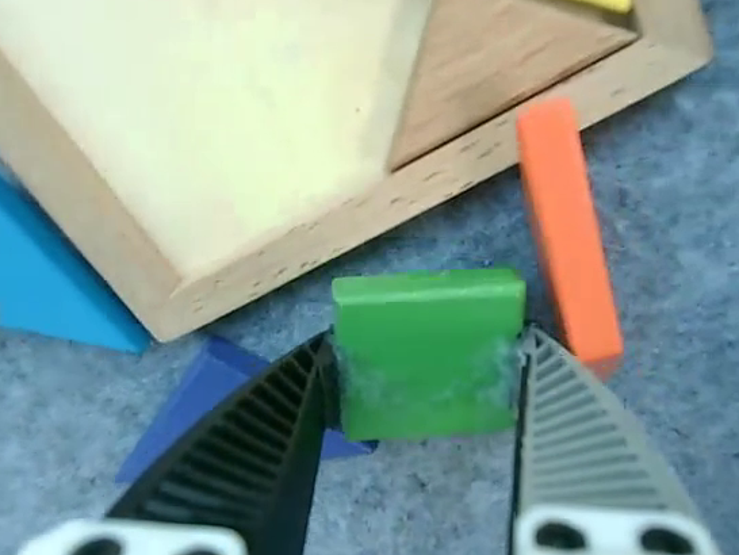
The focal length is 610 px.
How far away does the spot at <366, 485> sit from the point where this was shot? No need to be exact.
16 centimeters
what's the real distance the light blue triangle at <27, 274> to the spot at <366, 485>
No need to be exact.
9 centimeters
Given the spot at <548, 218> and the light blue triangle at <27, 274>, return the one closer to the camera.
the spot at <548, 218>
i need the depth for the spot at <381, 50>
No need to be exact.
11 centimeters
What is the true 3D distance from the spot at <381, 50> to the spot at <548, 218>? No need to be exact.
4 centimeters
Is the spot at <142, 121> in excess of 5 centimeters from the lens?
yes
